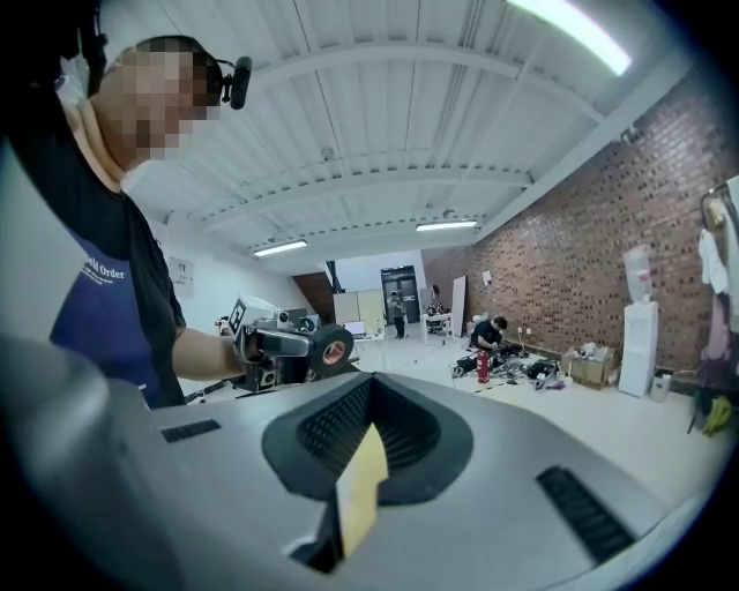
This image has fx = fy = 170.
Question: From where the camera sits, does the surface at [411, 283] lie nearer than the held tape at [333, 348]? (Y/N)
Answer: N

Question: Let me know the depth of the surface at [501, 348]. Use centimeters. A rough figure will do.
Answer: It's about 274 cm away.

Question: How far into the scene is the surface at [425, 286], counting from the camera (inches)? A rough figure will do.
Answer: About 237 in.

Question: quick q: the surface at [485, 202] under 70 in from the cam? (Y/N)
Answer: N

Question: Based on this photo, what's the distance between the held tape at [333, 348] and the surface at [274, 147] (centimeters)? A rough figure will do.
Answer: Somewhere around 228 cm.

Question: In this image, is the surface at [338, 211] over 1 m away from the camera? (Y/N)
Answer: Y

